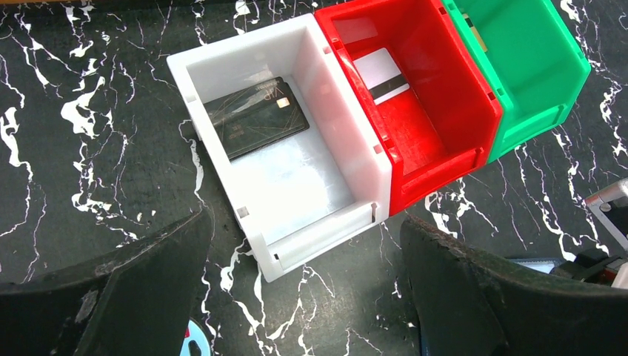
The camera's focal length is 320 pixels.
**Question:** what is distance between the white bin near column 306, row 187 and the black card near column 255, row 115
Report lengths in centimeters.
**Answer:** 8.4

**Question:** How wide is the white bin near column 306, row 187, for grasping purposes (centimeters)?
**Answer:** 12.0

**Question:** Need the white bin near column 306, row 187's length. Report lengths in centimeters.
**Answer:** 18.1

